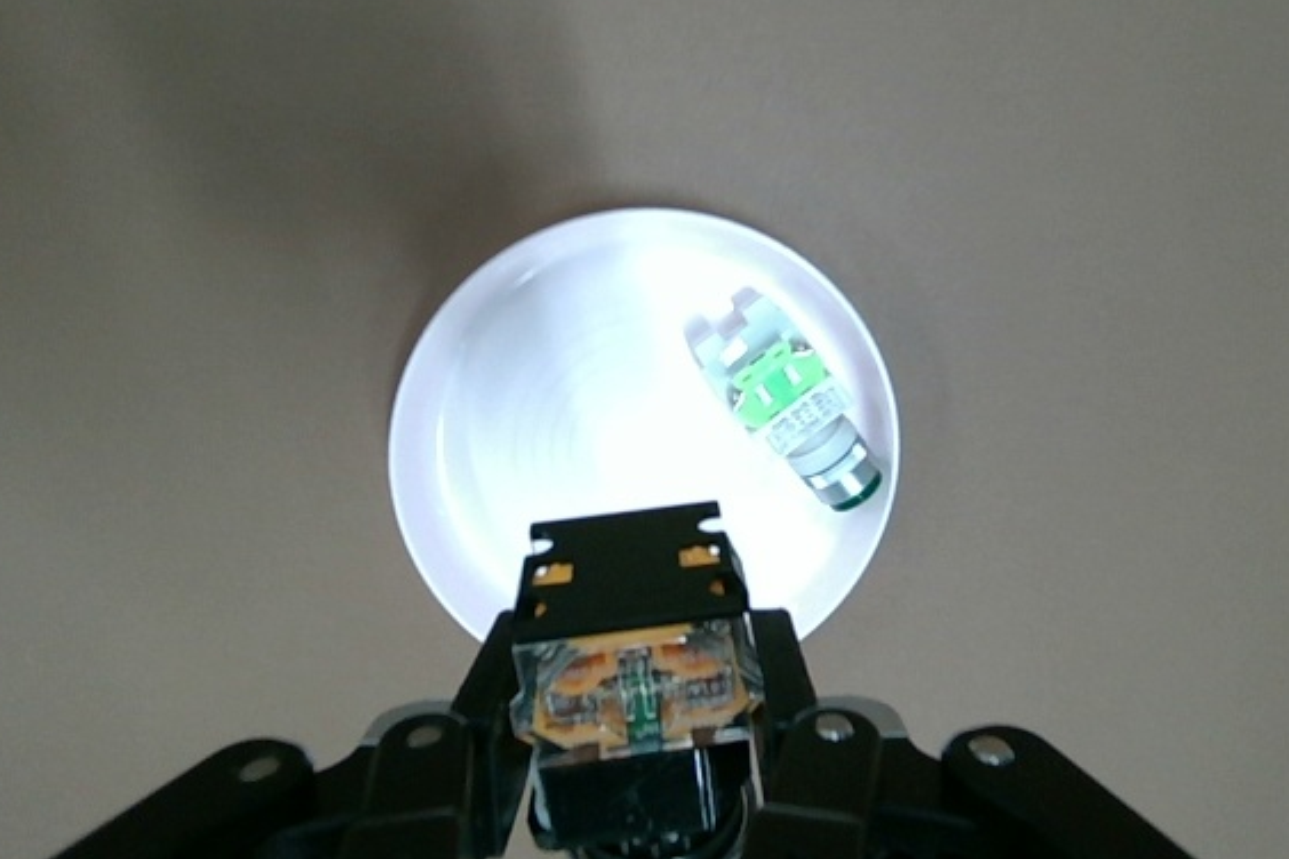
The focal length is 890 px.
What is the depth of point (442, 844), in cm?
8.7
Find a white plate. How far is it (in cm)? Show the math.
Pixel: (556, 398)
Edge pixels: (391, 424), (896, 421)
Size in pixels = sqrt((896 - 391)**2 + (424 - 421)**2) = 505 px
True size ~ 18.2 cm
Depth = focal length * true size / size in pixels = 890 * 18.2 / 505 = 32.1 cm
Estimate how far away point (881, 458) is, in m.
0.329
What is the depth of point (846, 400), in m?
0.310
